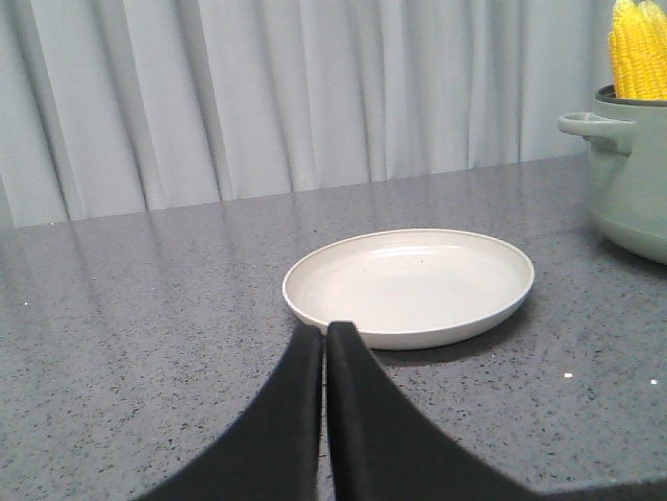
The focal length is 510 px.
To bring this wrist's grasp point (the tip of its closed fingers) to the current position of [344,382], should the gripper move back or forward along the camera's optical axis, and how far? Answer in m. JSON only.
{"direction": "back", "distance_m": 0.032}

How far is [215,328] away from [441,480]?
0.385 meters

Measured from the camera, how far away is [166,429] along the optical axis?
0.314 m

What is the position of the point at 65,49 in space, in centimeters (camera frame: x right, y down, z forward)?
(-37.8, -27.0, 77.5)

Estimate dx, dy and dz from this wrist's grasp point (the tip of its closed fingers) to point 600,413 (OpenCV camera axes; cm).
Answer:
(15.1, 6.8, 15.6)

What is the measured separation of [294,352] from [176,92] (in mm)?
764

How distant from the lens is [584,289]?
0.405 meters

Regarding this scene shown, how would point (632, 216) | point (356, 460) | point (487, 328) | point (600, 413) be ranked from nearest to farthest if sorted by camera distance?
point (356, 460), point (600, 413), point (487, 328), point (632, 216)

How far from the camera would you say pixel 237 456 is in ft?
0.221

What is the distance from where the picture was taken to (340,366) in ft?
0.309

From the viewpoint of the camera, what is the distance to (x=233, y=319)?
43.8 centimetres

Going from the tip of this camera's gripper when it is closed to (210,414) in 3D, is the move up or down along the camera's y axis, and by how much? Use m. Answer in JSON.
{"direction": "down", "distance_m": 0.085}

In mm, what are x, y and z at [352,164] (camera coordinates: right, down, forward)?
(56, -107, 840)

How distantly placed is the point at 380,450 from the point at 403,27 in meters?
0.775

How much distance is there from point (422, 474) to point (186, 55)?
31.81 inches

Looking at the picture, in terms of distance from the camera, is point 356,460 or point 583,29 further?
point 583,29

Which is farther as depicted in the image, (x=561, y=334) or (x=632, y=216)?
(x=632, y=216)

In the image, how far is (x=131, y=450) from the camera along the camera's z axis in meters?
0.301

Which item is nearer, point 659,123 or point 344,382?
point 344,382

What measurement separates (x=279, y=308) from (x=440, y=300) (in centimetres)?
13.6

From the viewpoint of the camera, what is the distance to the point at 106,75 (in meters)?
0.796

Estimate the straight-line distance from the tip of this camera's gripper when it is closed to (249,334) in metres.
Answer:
0.299

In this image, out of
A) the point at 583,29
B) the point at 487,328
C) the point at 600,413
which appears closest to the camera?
the point at 600,413

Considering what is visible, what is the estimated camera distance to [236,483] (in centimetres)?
6.1

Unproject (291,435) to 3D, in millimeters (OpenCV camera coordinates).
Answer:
(-4, 29, 73)

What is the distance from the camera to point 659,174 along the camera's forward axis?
37.5 centimetres

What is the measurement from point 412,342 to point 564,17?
650mm
